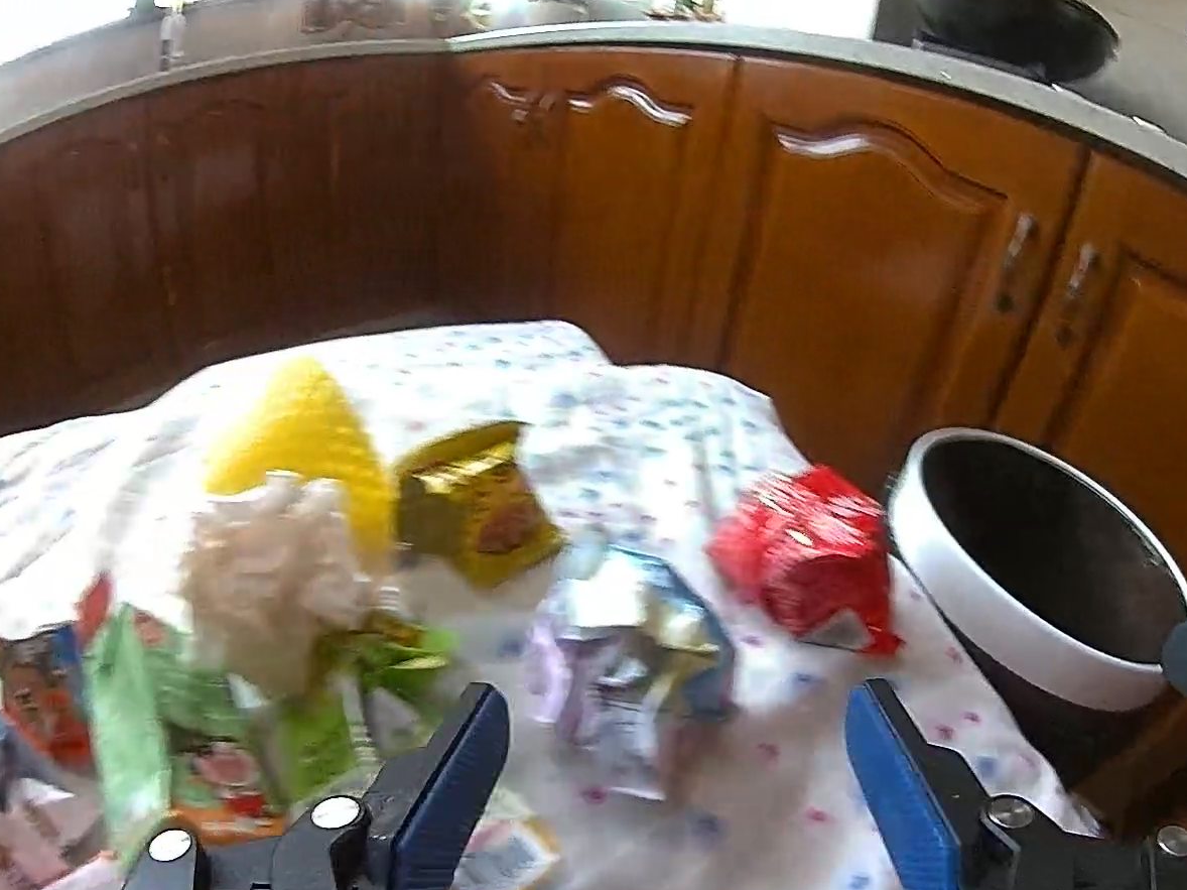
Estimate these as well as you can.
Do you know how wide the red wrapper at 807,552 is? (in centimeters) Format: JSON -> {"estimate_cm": 7}
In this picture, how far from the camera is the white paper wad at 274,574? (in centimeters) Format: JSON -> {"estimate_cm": 16}
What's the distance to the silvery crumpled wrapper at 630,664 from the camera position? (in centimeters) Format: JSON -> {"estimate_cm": 17}
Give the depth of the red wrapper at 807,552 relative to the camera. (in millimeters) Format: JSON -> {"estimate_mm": 215}
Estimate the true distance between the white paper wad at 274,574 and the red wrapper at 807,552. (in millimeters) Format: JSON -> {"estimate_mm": 176}
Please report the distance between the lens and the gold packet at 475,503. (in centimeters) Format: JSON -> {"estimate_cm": 23}
